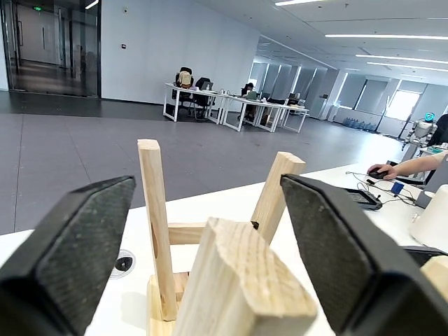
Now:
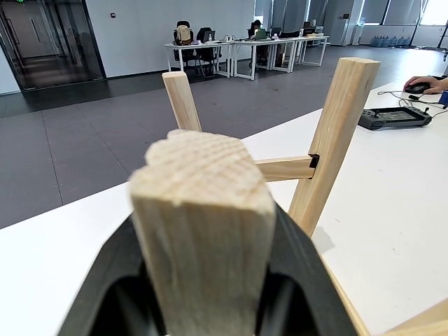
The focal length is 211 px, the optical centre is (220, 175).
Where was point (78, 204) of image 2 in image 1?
hidden
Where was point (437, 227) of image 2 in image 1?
hidden
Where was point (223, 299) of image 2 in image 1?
out of view
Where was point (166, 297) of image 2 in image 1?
out of view
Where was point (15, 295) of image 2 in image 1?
out of view
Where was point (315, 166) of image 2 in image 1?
moved
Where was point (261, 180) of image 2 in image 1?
moved
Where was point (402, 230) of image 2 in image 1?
hidden
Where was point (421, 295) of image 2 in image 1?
out of view
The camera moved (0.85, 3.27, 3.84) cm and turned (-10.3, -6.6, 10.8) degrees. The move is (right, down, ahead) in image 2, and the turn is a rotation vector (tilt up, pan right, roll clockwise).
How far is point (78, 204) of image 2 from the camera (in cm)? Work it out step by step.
Match in image 1: hidden, so can't triangulate
Depth ≈ 39.8 cm
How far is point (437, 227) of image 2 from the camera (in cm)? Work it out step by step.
Match in image 1: hidden, so can't triangulate
Depth ≈ 33.4 cm
